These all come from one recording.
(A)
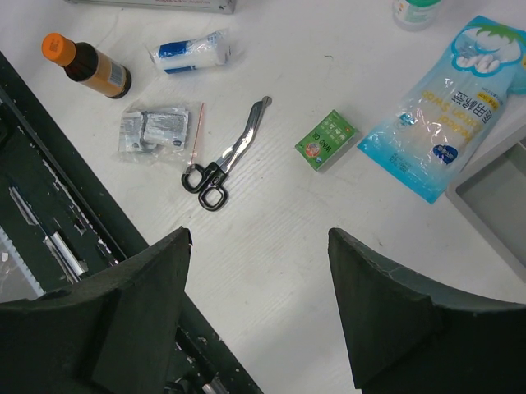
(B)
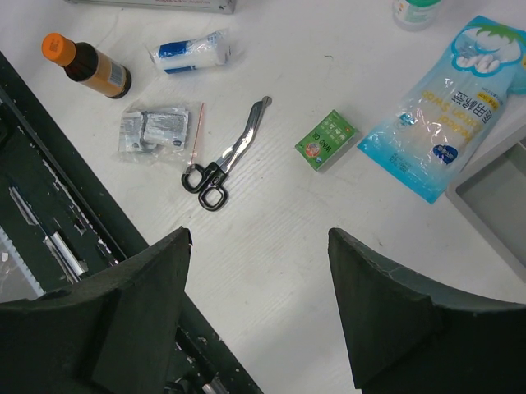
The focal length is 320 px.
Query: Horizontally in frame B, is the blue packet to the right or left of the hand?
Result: Right
